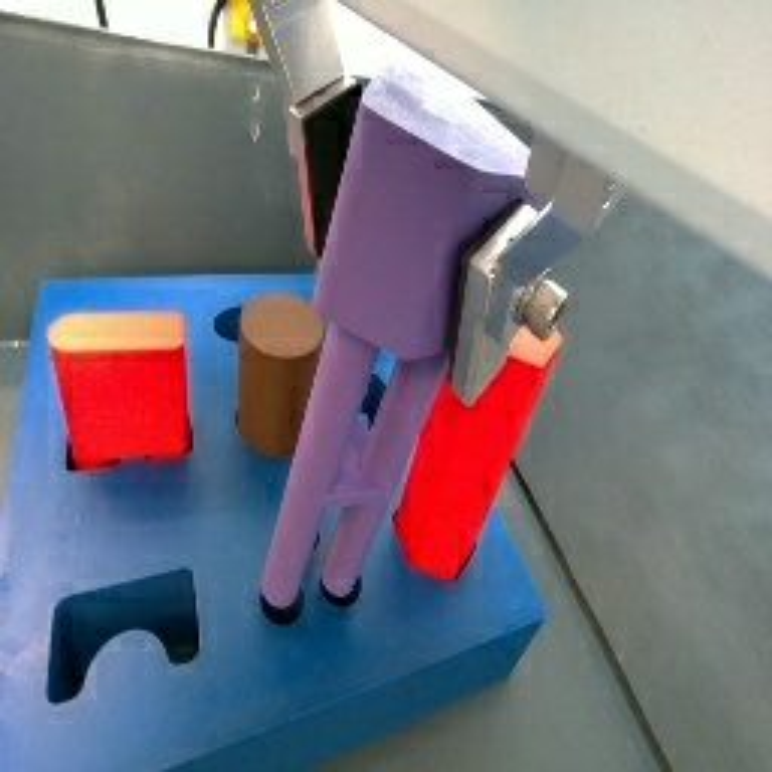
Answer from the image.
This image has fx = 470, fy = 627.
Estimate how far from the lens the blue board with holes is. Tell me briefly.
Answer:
Somewhere near 18.0 cm.
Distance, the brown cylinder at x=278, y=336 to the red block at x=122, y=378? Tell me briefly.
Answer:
Just about 6.9 cm.
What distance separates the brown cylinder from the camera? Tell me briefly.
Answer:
Estimated at 22.4 cm.
